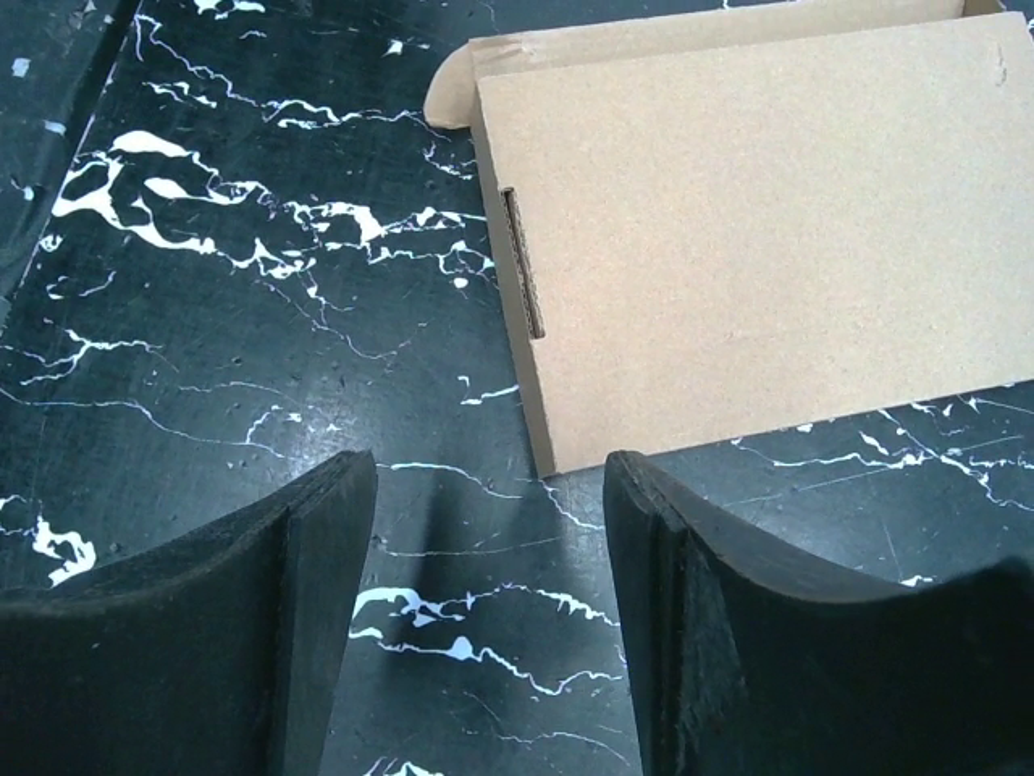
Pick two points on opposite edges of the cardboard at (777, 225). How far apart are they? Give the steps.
True size ≈ 12.8 cm
Endpoints: (742, 46), (816, 419)
Size in the image = √((816 − 742)² + (419 − 46)²) = 380 px
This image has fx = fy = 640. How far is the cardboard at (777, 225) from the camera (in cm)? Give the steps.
Depth = focal length × true size / size in the image = 640 × 12.8 / 380 = 21.6 cm
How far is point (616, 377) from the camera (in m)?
0.19
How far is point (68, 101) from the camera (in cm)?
23.1
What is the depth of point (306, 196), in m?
0.23
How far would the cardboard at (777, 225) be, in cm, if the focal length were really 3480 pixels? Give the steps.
Depth = focal length × true size / size in the image = 3480 × 12.8 / 380 = 117.2 cm
